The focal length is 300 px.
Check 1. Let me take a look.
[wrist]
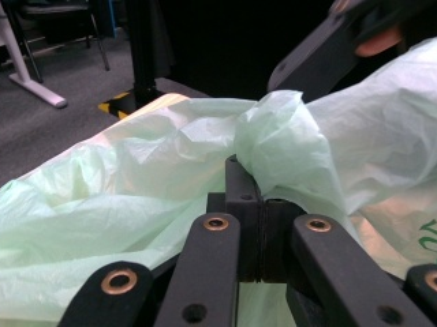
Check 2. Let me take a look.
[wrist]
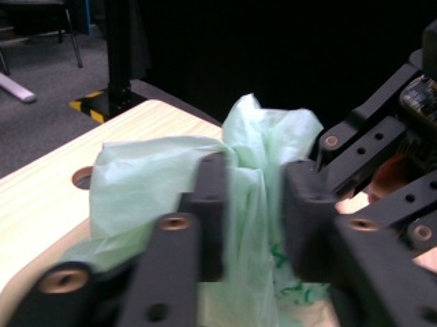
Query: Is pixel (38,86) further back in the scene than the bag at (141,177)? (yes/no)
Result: yes
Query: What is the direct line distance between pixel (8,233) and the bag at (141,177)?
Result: about 31cm
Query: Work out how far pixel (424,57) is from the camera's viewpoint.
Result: about 12cm
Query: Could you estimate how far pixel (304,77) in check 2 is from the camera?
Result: about 118cm
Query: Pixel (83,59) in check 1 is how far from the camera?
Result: about 217cm
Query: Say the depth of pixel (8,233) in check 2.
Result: about 35cm
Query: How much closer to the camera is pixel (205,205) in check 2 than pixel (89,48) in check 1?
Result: 223cm
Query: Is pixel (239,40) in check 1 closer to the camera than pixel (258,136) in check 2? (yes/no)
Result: no
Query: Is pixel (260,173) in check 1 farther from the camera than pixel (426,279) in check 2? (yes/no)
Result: yes
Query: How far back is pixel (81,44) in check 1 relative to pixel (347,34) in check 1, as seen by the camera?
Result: about 225cm
